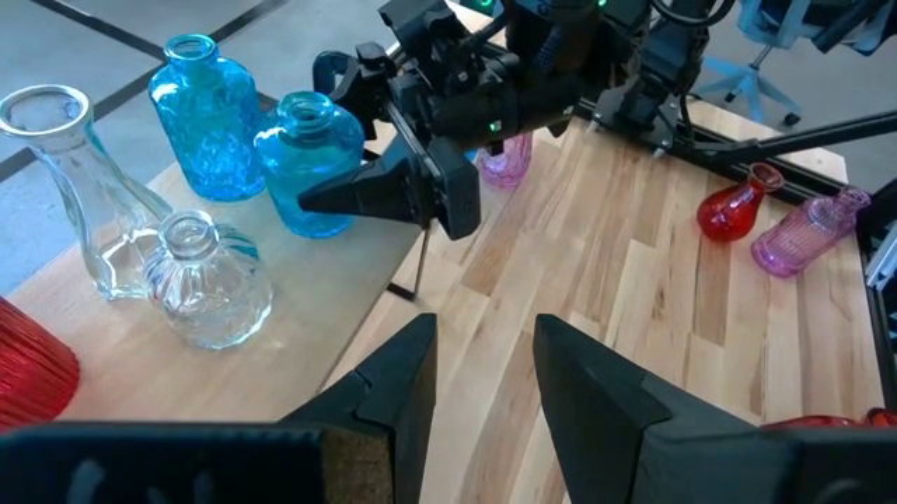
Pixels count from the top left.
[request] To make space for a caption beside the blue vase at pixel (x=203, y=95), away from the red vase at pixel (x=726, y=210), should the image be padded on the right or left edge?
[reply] left
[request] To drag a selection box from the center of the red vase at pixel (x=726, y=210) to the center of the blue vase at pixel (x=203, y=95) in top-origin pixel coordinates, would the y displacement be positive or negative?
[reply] negative
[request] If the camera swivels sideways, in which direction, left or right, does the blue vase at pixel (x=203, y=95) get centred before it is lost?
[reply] left
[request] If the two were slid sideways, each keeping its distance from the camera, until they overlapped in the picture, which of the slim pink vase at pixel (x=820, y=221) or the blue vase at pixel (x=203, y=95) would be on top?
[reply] the blue vase
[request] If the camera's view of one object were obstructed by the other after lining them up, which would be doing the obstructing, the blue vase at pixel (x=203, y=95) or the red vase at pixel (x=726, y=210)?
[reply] the blue vase
